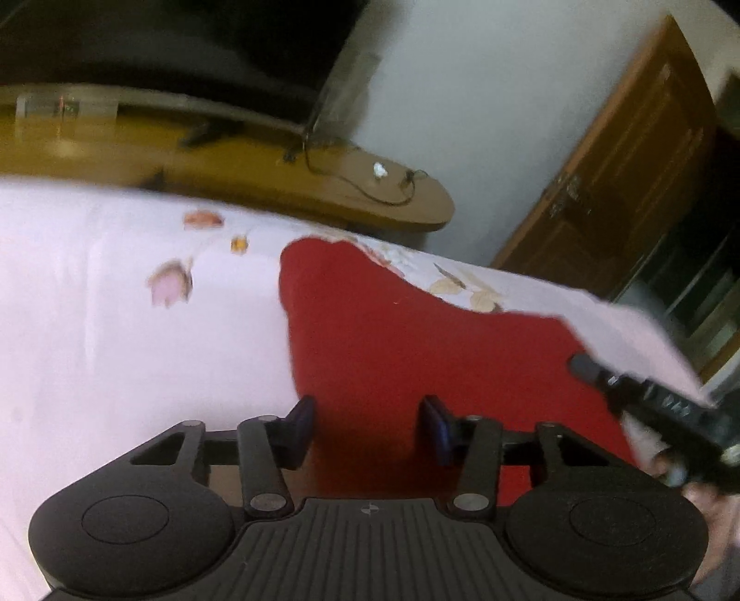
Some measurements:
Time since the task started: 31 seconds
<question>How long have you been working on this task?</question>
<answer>31 seconds</answer>
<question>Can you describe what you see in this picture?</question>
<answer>A red piece of fabric lies on a pale flowered sheet beneath my black gripper, with a wooden shelf, a dark screen and a brown door in the background.</answer>
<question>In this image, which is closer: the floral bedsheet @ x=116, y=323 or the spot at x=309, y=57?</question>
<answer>floral bedsheet @ x=116, y=323</answer>
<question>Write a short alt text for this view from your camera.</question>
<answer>A black gripper is positioned over a red cloth item on a pale flowered sheet in a room.</answer>
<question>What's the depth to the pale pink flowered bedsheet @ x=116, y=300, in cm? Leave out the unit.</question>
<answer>16.9</answer>
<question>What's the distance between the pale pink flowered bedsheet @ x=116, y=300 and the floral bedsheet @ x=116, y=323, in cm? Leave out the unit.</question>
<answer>1.9</answer>
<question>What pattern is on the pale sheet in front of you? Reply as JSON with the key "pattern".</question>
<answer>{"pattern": "floral"}</answer>
